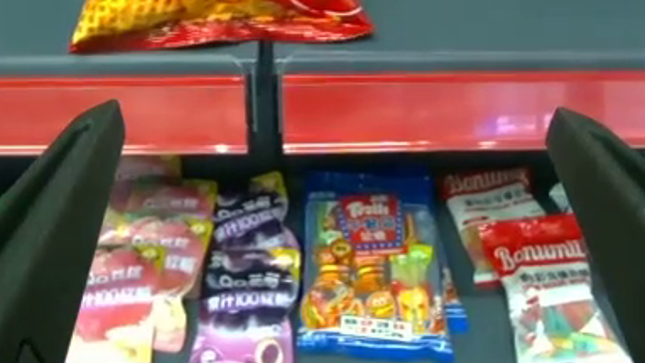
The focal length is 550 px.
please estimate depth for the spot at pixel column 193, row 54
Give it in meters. About 0.263 m.
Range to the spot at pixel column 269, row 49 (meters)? About 0.274 m.
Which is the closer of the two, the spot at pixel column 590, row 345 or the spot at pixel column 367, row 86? The spot at pixel column 367, row 86.
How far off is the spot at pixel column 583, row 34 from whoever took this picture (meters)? About 0.285 m.
